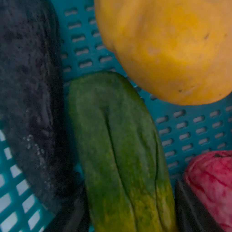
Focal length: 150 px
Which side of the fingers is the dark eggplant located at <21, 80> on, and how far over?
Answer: Around 2.2 inches to the left.
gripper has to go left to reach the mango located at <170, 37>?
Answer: Nope.
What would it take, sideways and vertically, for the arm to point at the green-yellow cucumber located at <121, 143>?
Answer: I'd say 0.2 inches to the left and 1.4 inches up.
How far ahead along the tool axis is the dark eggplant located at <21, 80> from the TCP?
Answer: I'd say 0.4 inches.
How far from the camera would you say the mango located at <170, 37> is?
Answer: That's 2.1 inches.
